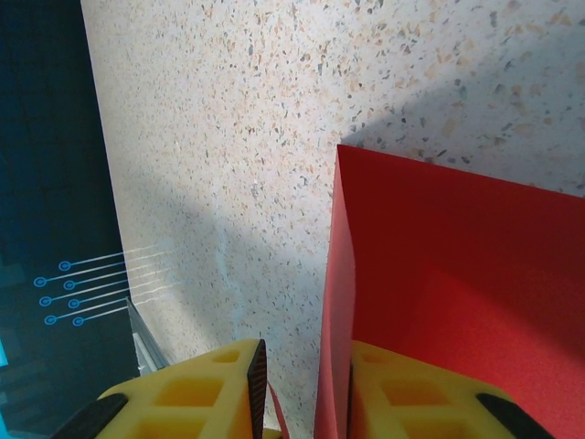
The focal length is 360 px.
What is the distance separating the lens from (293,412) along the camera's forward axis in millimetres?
214

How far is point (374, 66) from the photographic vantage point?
11.9 centimetres

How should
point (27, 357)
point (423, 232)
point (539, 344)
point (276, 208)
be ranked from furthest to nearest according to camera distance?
point (27, 357) → point (276, 208) → point (423, 232) → point (539, 344)

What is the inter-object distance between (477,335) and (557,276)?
0.095 ft

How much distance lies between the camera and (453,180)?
10.1 centimetres

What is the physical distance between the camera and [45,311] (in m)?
0.610

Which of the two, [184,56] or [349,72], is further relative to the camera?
[184,56]

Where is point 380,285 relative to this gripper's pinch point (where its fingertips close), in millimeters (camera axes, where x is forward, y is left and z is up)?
(36, -30, 12)

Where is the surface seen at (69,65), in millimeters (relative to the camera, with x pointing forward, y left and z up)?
(541, 344, 241)

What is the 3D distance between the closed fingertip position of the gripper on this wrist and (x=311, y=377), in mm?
108

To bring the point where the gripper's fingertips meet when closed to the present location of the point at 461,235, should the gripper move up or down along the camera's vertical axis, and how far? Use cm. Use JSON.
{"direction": "up", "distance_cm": 3.1}

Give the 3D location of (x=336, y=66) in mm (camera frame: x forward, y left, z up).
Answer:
(132, -16, 58)

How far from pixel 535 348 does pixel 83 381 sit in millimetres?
800

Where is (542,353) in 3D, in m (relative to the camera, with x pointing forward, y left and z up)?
(0.090, -0.063, -0.033)

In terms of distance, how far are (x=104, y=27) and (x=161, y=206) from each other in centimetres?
23.4

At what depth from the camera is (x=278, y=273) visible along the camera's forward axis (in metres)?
0.196

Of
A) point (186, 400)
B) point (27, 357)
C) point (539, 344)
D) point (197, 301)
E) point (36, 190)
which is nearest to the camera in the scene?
point (186, 400)

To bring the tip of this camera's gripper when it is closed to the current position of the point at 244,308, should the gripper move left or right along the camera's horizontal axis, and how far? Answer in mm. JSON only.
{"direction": "left", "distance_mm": 35}

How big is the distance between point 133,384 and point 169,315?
0.388 meters

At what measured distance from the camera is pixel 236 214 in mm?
225

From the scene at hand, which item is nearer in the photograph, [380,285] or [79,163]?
[380,285]

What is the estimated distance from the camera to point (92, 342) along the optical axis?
670mm

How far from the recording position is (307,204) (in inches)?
6.44

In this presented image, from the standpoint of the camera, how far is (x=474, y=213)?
0.320 ft

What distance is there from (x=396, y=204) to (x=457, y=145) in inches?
1.04

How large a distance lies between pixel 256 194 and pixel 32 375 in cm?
67.5
